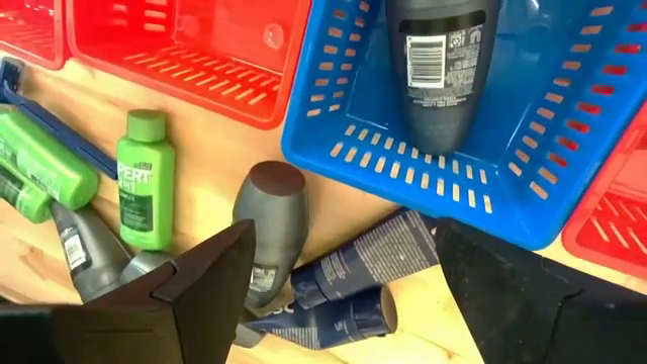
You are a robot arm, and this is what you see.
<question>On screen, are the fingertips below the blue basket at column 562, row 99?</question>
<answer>yes</answer>
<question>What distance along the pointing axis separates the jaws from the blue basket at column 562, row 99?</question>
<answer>4.7 centimeters</answer>
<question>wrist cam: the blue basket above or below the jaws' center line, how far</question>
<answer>4.0 centimeters up</answer>
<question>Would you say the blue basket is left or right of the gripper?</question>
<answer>right</answer>
